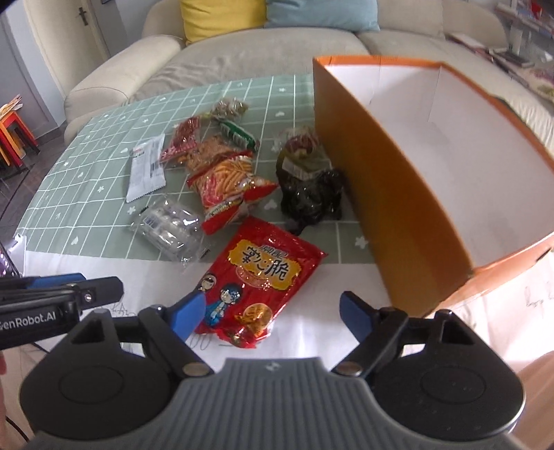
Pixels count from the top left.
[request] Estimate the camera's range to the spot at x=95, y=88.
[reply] The distance between the camera and the spot at x=95, y=88 comes out to 60.8 centimetres.
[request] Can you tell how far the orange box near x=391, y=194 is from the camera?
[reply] From the viewpoint of this photo, the orange box near x=391, y=194 is 18.1 centimetres away.
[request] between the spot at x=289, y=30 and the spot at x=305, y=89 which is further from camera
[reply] Between the spot at x=305, y=89 and the spot at x=289, y=30, the one that lies farther from the camera is the spot at x=289, y=30.
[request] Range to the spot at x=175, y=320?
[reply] The z-distance from the camera to the spot at x=175, y=320 is 9.6 centimetres.
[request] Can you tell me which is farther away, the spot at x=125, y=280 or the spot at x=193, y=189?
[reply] Between the spot at x=193, y=189 and the spot at x=125, y=280, the one that lies farther from the camera is the spot at x=193, y=189.
